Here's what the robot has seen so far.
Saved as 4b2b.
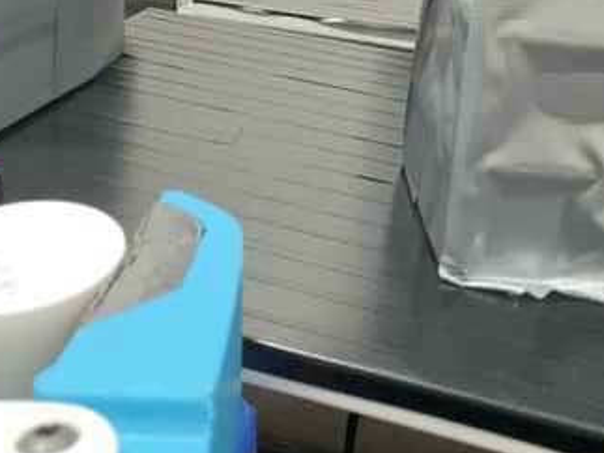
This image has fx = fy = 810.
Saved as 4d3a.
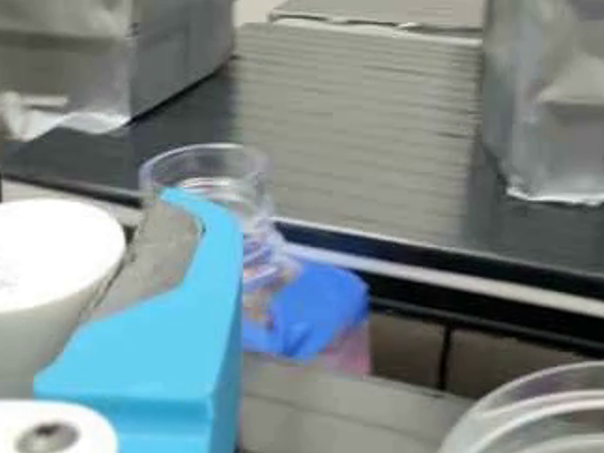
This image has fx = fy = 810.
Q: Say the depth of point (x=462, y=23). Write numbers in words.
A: five hundred twenty-nine millimetres
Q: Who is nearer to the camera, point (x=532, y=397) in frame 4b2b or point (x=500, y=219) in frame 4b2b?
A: point (x=532, y=397) in frame 4b2b
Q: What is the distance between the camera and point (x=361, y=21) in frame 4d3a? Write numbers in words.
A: five hundred thirty-six millimetres
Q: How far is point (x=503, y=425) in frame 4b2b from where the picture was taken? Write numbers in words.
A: one hundred eighty-nine millimetres
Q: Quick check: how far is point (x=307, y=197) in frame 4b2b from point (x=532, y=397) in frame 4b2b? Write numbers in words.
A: one hundred five millimetres
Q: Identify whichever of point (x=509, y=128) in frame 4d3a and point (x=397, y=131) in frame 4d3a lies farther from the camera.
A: point (x=397, y=131) in frame 4d3a
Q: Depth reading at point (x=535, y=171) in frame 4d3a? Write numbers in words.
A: two hundred seventy-nine millimetres
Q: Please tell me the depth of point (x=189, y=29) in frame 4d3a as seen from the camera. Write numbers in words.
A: three hundred seventy-two millimetres
